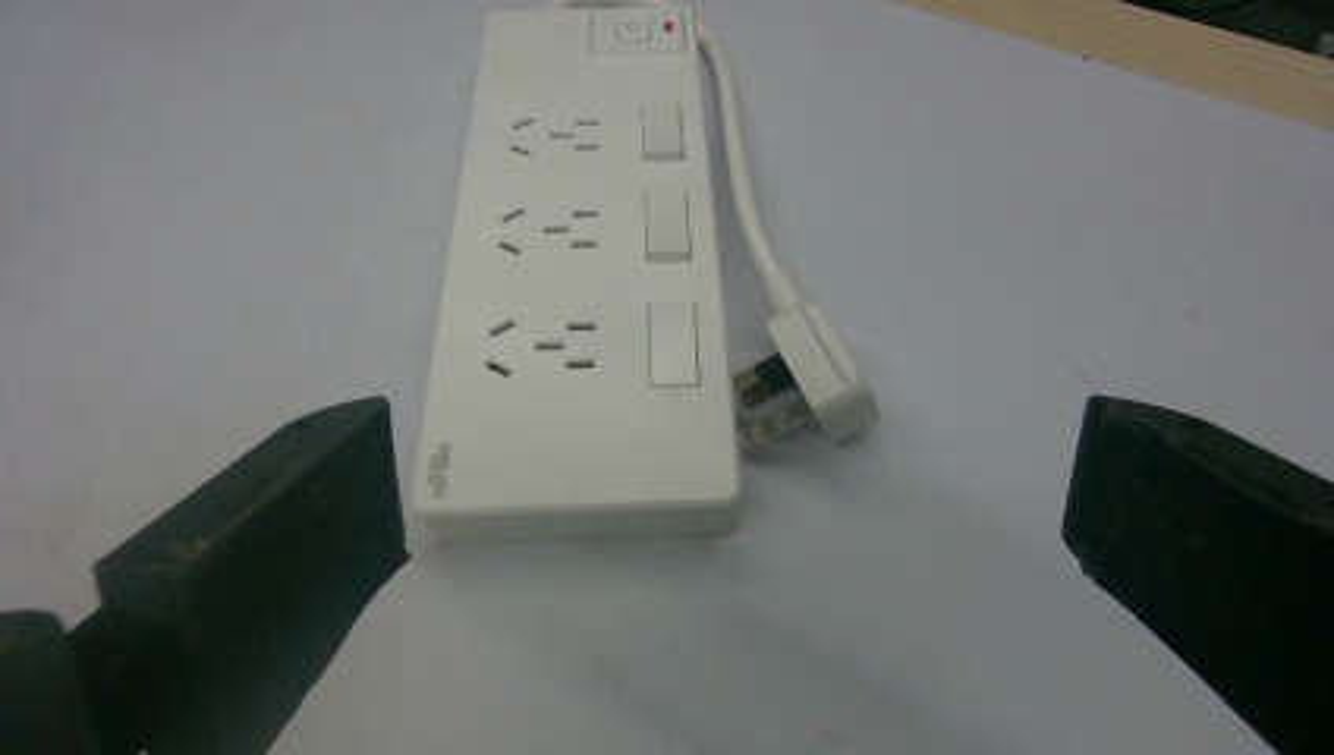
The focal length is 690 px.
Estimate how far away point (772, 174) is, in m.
0.27
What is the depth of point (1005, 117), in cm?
27.9
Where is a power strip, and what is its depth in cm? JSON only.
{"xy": [580, 416], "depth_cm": 18.7}
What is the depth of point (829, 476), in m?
0.20
